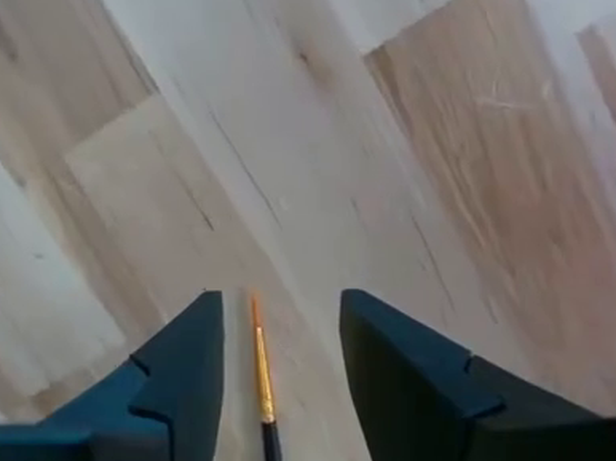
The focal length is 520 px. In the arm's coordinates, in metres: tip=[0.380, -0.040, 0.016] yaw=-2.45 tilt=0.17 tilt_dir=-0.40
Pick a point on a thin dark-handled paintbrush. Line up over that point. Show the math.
Thin dark-handled paintbrush: pixel (272, 442)
Spot straight below the gripper: (290, 272)
Offset right in the image ≈ -0.004 m
Offset up in the image ≈ -0.050 m
Image right, in the arm's axes = (cos(yaw), sin(yaw)) = (cos(-2.45), sin(-2.45)) = (-0.770, -0.638)
Image up, in the arm's axes = (-sin(yaw), cos(yaw)) = (0.638, -0.770)
Move = offset right × image right + offset up × image up = -0.004 × (-0.770, -0.638) + (-0.050) × (0.638, -0.770) = (-0.029, 0.041) m
Target = tip + move = (0.380, -0.040) + (-0.029, 0.041) = (0.351, 0.001) m
Distance to move = √((-0.029)² + 0.041²) = 0.050 m
Lined up before moving (within 0.02 m)? 0.050 ≥ 0.02, so no
